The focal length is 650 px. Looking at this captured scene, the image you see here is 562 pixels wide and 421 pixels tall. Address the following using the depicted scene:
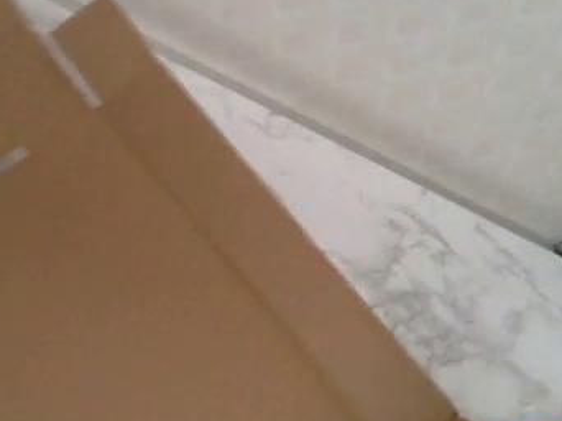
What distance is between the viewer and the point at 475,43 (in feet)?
1.910

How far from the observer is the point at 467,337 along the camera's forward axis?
626mm

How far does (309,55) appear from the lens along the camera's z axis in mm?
583

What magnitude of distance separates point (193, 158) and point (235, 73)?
0.209 metres

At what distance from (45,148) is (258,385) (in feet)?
0.619

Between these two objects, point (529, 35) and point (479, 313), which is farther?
point (479, 313)

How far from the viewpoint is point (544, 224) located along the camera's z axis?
83.5cm

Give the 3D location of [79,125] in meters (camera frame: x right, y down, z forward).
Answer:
(-0.123, -0.052, 0.384)

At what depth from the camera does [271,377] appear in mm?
379

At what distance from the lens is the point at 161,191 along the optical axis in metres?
0.393

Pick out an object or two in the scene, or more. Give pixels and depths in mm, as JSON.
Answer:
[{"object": "cardboard", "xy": [102, 354], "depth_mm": 344}]

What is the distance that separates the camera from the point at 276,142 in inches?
22.58

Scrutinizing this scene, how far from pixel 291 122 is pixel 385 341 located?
268mm

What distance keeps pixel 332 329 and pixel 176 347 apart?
93 mm

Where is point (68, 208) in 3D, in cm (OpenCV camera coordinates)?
(-12.4, -0.2, 36.3)

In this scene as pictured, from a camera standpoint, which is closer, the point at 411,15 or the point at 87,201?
the point at 87,201

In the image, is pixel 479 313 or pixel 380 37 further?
pixel 479 313

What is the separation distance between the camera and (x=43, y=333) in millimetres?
330
